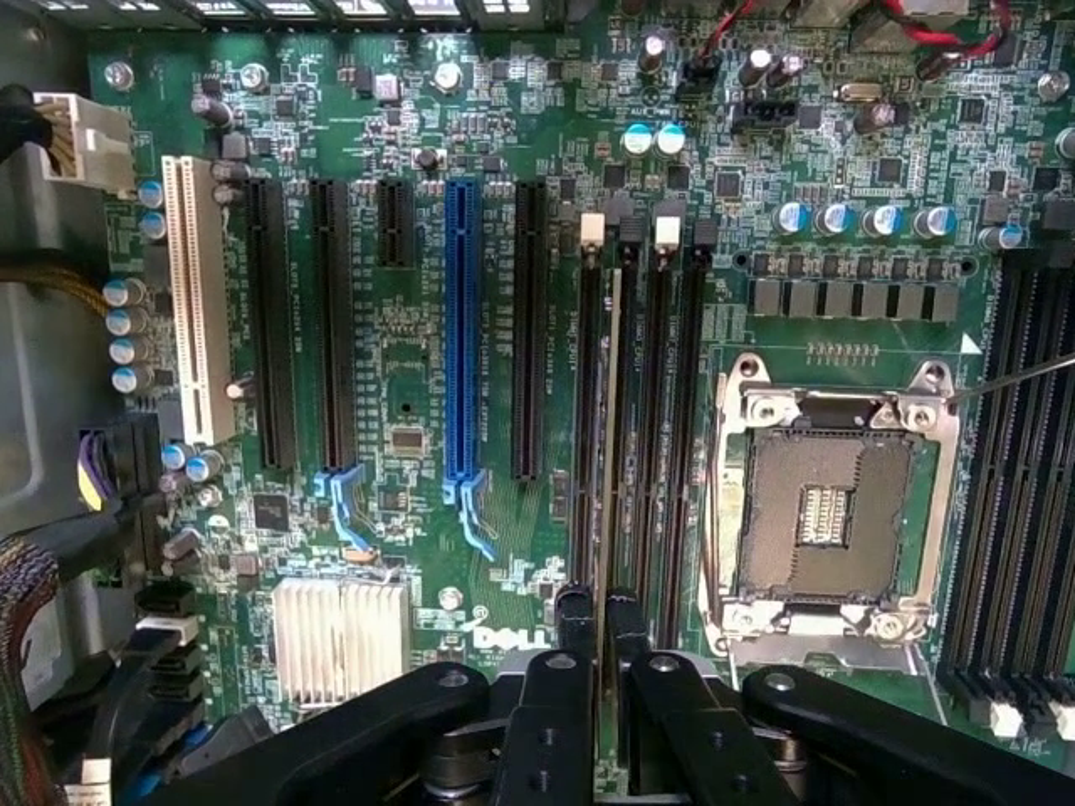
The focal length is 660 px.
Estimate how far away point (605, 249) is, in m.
0.196
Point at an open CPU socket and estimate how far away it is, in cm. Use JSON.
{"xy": [833, 502], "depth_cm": 20.9}
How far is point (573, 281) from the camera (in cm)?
20.1
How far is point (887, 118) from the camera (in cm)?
17.6
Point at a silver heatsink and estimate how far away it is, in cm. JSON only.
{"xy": [340, 637], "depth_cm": 22.2}
